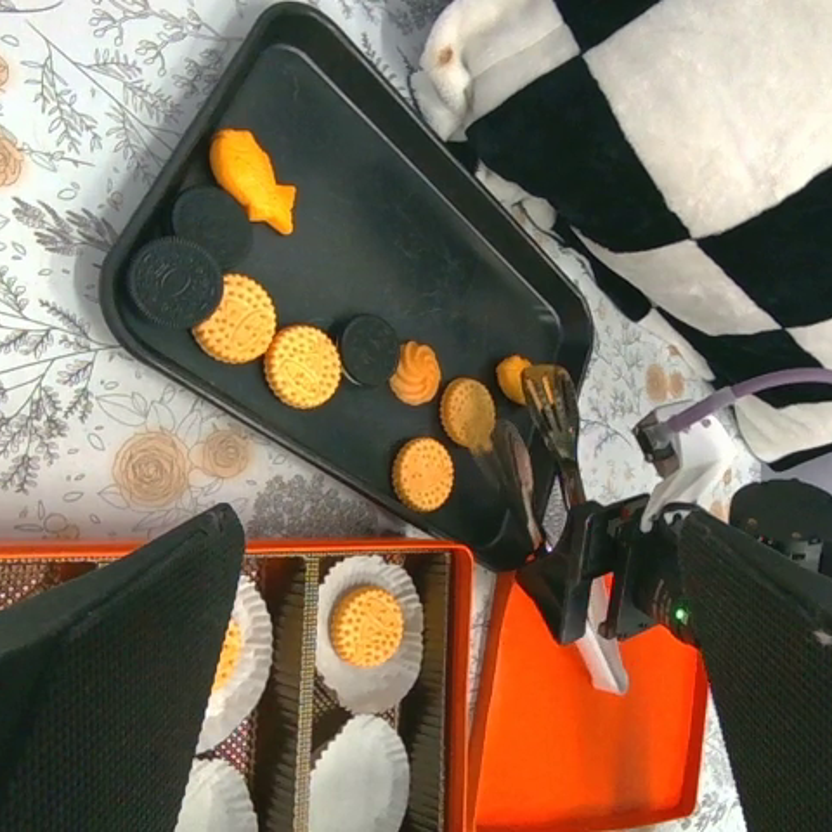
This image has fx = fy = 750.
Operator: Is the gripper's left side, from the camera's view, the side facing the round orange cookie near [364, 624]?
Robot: Yes.
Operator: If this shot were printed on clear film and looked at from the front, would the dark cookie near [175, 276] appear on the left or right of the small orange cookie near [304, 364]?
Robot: Left.
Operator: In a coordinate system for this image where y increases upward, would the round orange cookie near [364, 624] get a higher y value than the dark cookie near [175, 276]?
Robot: No.
